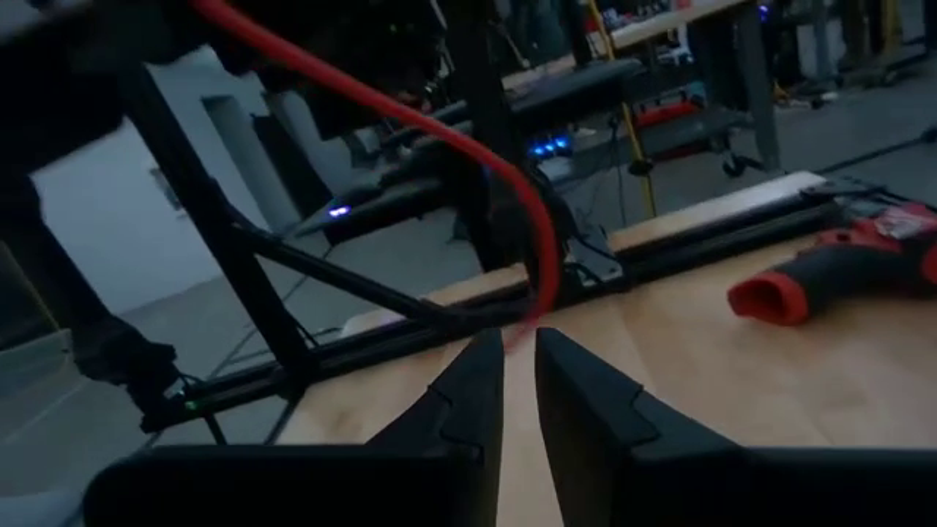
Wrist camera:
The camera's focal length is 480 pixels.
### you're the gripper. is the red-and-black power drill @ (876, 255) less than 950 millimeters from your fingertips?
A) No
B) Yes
B) Yes

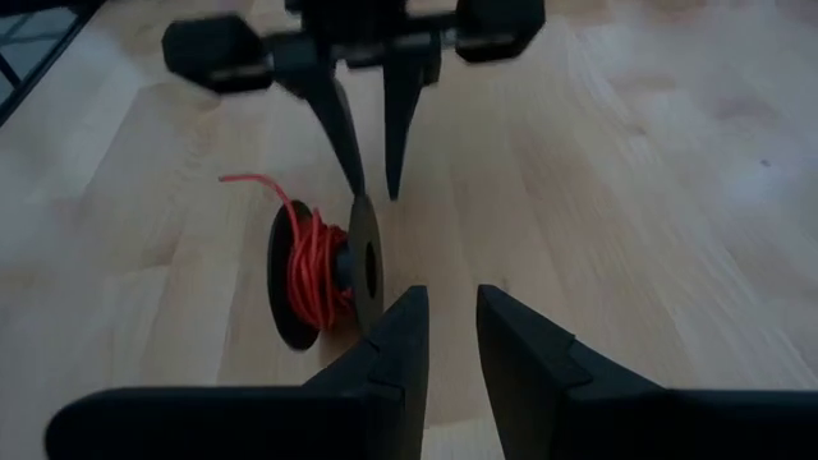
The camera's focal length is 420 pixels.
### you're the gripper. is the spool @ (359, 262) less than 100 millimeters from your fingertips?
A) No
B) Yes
B) Yes

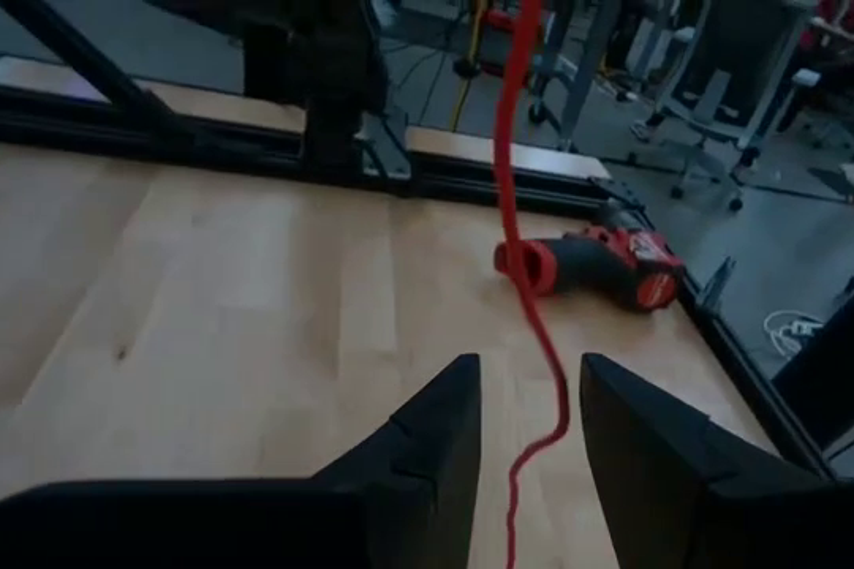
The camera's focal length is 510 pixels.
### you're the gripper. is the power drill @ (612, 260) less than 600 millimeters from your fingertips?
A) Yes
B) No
A) Yes

